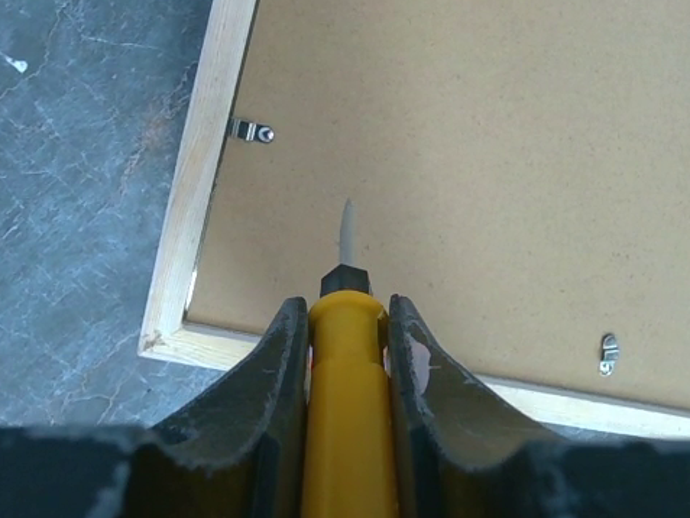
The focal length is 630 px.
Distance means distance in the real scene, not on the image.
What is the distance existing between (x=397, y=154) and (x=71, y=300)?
6.06 inches

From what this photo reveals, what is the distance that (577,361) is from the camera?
1.030 ft

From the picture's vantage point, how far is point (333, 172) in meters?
0.267

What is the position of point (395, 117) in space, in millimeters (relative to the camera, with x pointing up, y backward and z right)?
(60, -263, 22)

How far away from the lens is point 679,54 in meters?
0.274

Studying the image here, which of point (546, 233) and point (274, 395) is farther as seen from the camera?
point (546, 233)

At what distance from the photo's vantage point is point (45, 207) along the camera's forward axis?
260 mm

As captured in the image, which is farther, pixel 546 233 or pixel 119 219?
pixel 546 233

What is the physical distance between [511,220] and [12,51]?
0.219 m

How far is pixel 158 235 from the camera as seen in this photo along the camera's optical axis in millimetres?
271

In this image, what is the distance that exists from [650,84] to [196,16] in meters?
0.201

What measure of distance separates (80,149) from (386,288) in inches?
5.64

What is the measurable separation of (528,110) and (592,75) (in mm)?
33

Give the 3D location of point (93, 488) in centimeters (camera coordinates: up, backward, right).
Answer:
(-1.2, -3.3, -1.3)

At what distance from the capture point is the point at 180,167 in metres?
0.254

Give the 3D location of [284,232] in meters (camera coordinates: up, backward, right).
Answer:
(0.012, -0.274, -0.026)

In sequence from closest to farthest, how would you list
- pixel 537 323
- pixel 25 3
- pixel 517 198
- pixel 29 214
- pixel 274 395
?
pixel 274 395
pixel 25 3
pixel 29 214
pixel 517 198
pixel 537 323

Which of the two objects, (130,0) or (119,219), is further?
(119,219)

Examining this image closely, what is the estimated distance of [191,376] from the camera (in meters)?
0.293

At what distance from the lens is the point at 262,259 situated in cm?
27.6

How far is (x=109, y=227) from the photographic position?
0.875 feet

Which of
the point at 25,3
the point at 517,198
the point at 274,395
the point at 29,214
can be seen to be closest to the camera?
the point at 274,395

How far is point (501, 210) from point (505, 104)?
0.155ft
